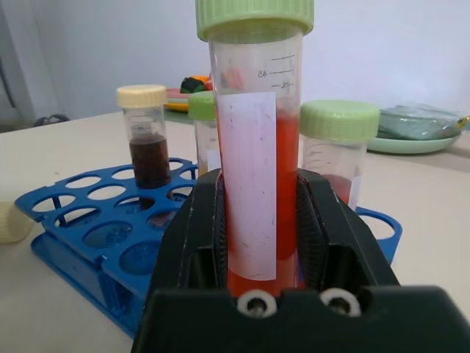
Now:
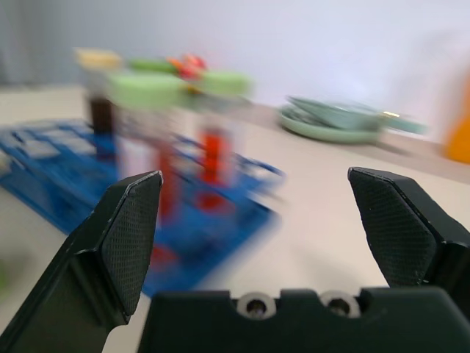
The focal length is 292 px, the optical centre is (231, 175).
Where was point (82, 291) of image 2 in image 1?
on the gripper
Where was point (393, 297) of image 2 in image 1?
on the gripper
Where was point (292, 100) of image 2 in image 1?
hidden
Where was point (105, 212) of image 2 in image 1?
on the gripper
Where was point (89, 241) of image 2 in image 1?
on the gripper
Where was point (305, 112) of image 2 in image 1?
hidden
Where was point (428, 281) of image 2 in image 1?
on the gripper
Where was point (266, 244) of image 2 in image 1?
hidden
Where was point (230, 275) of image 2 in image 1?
out of view
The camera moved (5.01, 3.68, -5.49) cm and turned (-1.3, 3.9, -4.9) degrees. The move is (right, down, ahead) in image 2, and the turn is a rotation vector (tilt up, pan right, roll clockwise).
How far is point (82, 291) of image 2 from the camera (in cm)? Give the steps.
In image 1: it moves with the camera, so can't triangulate
Estimated depth ≈ 6.1 cm
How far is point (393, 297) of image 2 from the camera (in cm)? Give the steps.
In image 1: it moves with the camera, so can't triangulate
Estimated depth ≈ 4.9 cm
